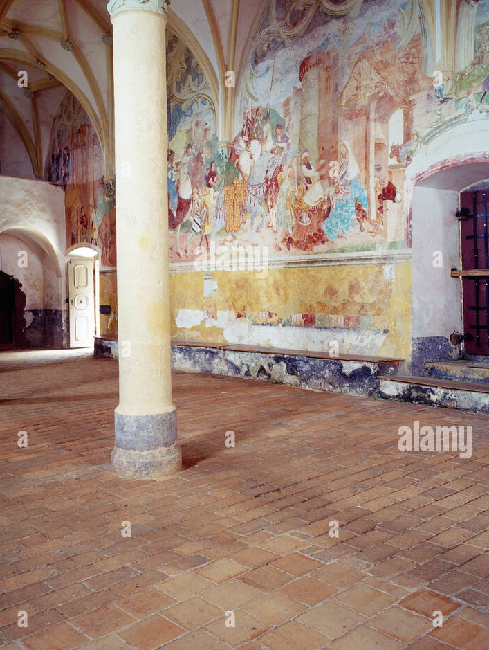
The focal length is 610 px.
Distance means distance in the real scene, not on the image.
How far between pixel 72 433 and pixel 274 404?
2882 mm

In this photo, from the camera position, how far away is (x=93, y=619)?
9.60ft

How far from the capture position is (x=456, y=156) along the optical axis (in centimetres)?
830

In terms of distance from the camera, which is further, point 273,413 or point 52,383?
point 52,383

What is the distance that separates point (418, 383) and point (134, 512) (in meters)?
5.04

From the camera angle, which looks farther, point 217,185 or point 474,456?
point 217,185

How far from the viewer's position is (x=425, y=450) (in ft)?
19.7

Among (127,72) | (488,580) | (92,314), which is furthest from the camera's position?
(92,314)

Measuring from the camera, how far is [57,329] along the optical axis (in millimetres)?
19659

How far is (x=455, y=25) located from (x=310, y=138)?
9.80 feet

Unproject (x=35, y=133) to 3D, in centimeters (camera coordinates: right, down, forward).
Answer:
(-686, -630, 1954)

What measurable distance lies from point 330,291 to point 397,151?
96.6 inches

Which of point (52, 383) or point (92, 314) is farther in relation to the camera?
point (92, 314)

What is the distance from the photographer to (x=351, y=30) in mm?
9645

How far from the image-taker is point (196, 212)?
43.6 ft

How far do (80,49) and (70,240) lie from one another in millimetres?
6165

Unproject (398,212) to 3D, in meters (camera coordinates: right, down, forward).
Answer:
(2.30, -1.69, 9.11)

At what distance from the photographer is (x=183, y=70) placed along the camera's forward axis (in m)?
13.5

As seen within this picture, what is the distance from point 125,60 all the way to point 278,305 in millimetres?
6570

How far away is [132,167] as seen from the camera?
515 centimetres

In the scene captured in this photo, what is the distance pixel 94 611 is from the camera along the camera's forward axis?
3.00 metres

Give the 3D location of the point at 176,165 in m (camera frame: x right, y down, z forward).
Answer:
(-1.58, -3.70, 13.86)

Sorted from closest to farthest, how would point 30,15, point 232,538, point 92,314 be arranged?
1. point 232,538
2. point 30,15
3. point 92,314
